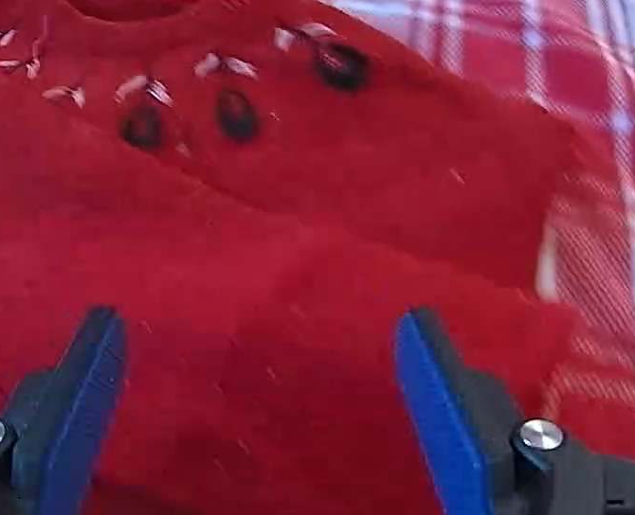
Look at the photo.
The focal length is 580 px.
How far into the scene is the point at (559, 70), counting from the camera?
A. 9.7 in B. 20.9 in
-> A.
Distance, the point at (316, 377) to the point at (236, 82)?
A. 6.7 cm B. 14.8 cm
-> B.
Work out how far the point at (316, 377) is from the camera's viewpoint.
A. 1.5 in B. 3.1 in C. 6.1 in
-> C.
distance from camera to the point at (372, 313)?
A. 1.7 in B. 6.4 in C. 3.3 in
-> B.
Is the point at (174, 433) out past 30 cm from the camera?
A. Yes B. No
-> B.
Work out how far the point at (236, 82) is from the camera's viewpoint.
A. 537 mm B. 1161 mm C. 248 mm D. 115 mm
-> C.
